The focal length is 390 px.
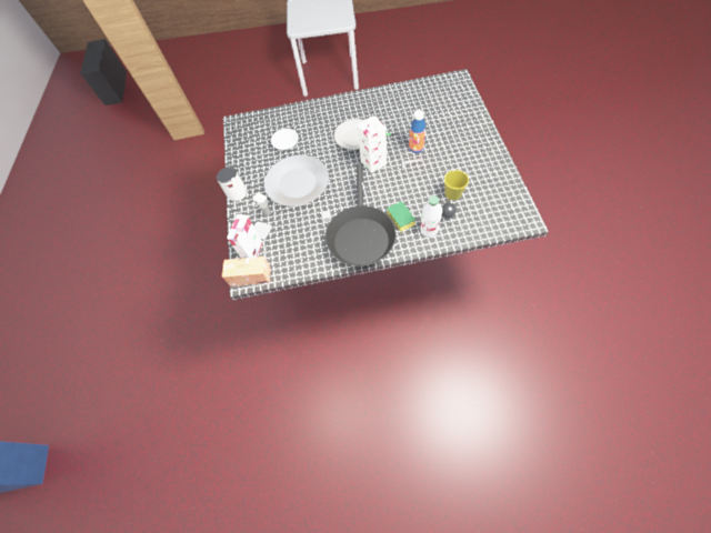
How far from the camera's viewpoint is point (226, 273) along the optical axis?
4.147ft

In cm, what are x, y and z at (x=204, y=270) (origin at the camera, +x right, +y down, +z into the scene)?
(-87.3, 2.3, 228.0)

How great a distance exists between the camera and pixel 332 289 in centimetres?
215.8

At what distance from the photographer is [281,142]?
5.275 ft

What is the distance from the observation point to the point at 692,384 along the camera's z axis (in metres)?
1.790

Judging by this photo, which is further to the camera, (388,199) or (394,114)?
(394,114)

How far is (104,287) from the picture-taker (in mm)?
2283

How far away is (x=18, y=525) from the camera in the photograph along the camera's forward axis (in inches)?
68.78

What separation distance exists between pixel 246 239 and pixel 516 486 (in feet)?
4.933

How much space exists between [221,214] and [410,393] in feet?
5.093

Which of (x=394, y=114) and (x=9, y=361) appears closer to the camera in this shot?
(x=394, y=114)

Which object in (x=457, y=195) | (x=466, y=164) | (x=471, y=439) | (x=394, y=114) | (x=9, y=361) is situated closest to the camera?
(x=457, y=195)

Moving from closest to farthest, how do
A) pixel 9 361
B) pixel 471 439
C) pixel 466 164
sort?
pixel 466 164 < pixel 471 439 < pixel 9 361

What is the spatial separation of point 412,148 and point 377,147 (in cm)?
17.9

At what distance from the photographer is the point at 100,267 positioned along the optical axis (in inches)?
92.52

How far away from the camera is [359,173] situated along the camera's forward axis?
1.416 m

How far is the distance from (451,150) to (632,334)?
1.312 meters

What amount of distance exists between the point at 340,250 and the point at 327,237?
2.55 inches

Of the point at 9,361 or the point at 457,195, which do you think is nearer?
the point at 457,195

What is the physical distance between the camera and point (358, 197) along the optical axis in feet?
4.566

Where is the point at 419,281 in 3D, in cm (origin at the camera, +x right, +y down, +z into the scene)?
(34.7, 8.2, 213.8)

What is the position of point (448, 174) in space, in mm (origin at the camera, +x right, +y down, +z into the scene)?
(324, -320, 1375)

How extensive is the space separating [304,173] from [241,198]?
0.258 metres
